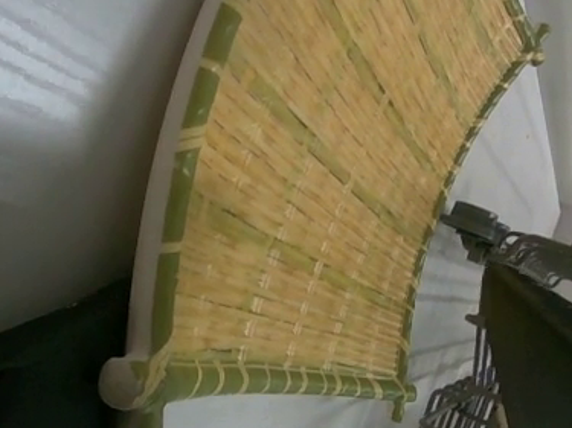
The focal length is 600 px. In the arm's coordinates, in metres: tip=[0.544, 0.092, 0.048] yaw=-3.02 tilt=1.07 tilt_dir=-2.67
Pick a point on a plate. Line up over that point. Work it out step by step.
Plate: at (324, 125)
Going straight down, the gripper lands at: (244, 241)
Offset right in the image ~ 0.043 m
Offset up in the image ~ 0.015 m
Image right, in the arm's axes = (cos(yaw), sin(yaw)) = (cos(-3.02), sin(-3.02)) = (-0.993, -0.121)
Image up, in the arm's axes = (-sin(yaw), cos(yaw)) = (0.121, -0.993)
Move = offset right * image right + offset up * image up = 0.043 * (-0.993, -0.121) + 0.015 * (0.121, -0.993) = (-0.041, -0.020) m
New position = tip + move = (0.544, 0.092) + (-0.041, -0.020) = (0.503, 0.072) m
Distance to move = sqrt((-0.041)**2 + (-0.020)**2) = 0.046 m
Already lined up (within 0.02 m)? 0.046 >= 0.02, so no
